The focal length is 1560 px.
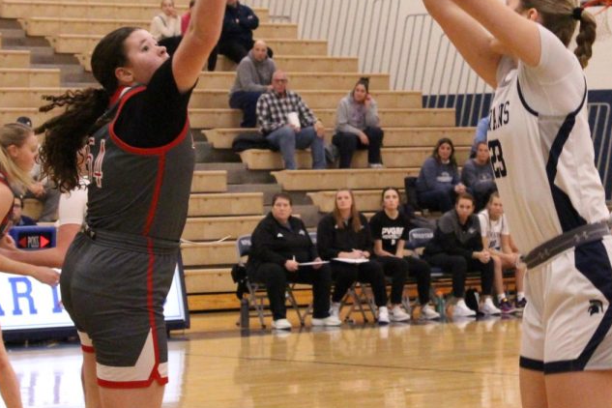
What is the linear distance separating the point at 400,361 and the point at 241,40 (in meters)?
10.3

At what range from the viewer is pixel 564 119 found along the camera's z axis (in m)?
4.03

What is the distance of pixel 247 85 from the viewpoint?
19880 millimetres

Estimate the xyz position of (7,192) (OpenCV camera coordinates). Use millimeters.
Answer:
(-1230, -47, 6522)

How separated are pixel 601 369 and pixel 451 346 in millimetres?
9106

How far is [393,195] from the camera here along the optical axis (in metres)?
16.2

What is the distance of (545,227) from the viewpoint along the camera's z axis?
407cm

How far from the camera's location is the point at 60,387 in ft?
34.8

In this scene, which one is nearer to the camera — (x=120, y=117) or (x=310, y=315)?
(x=120, y=117)

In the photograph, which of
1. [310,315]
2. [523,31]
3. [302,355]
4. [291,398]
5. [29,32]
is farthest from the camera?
[29,32]

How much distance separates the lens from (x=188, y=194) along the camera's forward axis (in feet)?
15.6

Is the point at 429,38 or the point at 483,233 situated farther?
the point at 429,38

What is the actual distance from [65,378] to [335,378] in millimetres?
1914

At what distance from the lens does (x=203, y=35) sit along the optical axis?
4.33 metres

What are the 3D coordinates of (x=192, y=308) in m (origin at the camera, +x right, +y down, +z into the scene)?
(-1.19, 1.10, 16.56)

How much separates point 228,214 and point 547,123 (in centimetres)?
1418

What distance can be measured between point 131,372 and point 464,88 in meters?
20.3

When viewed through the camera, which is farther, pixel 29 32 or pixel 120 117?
pixel 29 32

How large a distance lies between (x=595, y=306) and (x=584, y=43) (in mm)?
743

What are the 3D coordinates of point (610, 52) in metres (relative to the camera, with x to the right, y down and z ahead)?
(4.59, -2.28, 23.38)

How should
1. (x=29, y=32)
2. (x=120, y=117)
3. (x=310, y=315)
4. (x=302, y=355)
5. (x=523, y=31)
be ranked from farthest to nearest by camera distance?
(x=29, y=32)
(x=310, y=315)
(x=302, y=355)
(x=120, y=117)
(x=523, y=31)

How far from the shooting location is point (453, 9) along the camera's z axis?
431 centimetres

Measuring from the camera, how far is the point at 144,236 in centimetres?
468
